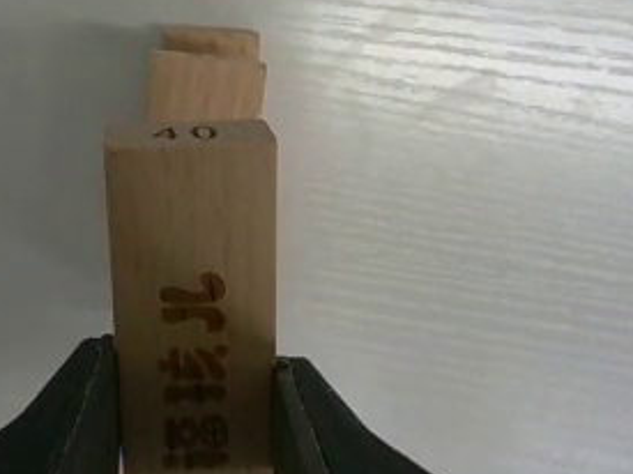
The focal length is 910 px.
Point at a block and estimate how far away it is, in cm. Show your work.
Position in the image: (189, 185)
Edge pixels: (118, 348), (272, 348)
Apparent size = 272 − 118 = 154 px
Physical size ≈ 2.3 cm
Distance = focal length × physical size ÷ apparent size = 910 × 2.3 ÷ 154 = 13.6 cm
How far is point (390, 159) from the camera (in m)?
0.25
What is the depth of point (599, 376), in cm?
26.2
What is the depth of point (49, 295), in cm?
26.2
